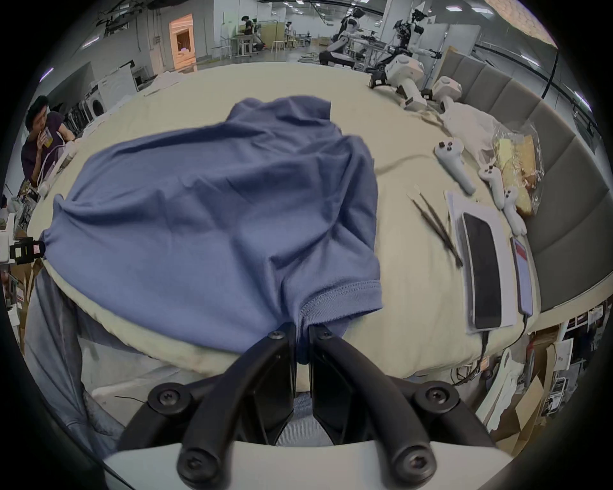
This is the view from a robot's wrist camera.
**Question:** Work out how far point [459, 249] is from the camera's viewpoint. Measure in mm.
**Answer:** Around 185 millimetres.

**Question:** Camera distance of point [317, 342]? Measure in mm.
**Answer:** Its depth is about 79 millimetres.

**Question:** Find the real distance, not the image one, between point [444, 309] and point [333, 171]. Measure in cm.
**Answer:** roughly 19 centimetres

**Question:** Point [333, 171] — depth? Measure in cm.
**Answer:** Somewhere near 16 centimetres.

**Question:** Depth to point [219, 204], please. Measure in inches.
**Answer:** Around 6 inches.

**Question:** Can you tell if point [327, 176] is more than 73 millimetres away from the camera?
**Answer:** yes

